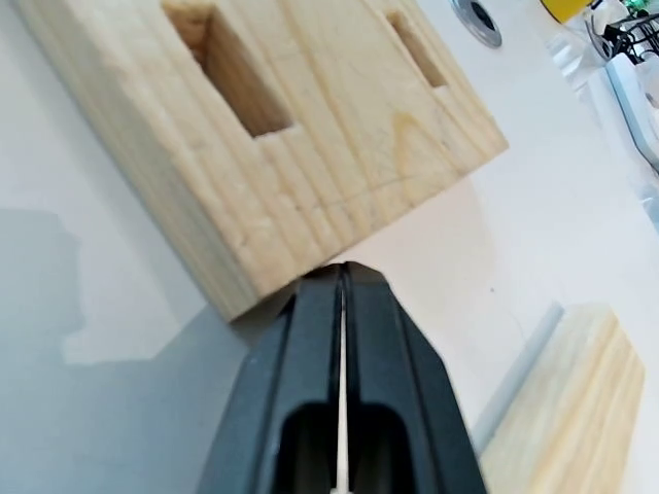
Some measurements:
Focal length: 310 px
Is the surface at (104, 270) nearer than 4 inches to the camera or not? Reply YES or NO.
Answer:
YES
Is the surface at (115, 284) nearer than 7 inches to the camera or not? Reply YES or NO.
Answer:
YES
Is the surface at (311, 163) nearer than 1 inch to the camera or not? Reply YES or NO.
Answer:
NO
